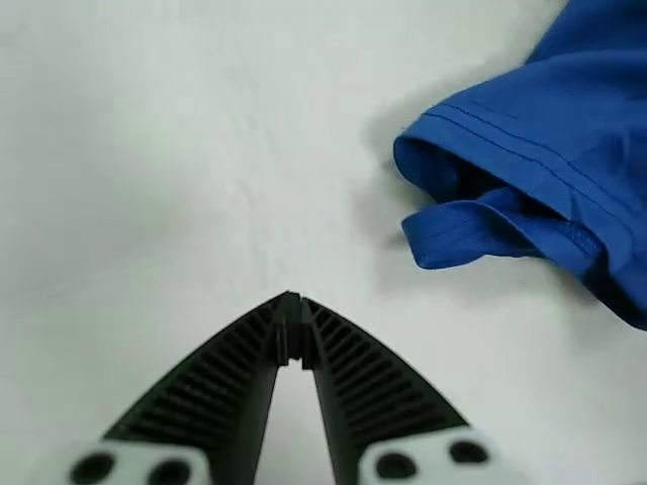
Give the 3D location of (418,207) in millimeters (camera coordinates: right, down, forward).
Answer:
(48, -17, 229)

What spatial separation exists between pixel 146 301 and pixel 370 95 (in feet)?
0.556

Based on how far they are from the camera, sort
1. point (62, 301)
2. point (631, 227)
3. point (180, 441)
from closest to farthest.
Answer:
point (180, 441) < point (631, 227) < point (62, 301)

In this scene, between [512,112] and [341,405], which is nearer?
[341,405]

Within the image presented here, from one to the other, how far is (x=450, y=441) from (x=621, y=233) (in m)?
0.165

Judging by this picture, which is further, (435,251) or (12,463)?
(12,463)

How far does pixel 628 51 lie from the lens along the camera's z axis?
199 millimetres

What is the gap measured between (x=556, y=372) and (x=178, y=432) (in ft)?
0.683

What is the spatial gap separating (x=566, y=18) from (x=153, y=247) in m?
0.235

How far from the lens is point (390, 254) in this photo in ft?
0.771

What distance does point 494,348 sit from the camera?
23.3 centimetres

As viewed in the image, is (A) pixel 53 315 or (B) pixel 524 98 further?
(A) pixel 53 315

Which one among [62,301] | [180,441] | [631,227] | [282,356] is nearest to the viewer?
[180,441]

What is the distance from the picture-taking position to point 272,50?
9.04 inches

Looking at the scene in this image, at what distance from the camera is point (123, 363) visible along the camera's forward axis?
0.899ft

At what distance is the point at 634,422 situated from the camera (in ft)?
0.746

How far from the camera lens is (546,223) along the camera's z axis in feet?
0.647

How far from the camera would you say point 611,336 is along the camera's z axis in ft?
0.729

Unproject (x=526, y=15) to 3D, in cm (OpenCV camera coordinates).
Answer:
(9.2, -10.2, 20.7)

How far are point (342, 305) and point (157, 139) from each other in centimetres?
13.5

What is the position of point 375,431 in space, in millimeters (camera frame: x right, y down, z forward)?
(10, 35, 83)

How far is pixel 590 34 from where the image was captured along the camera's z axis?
0.667 ft

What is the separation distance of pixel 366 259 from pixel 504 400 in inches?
4.01
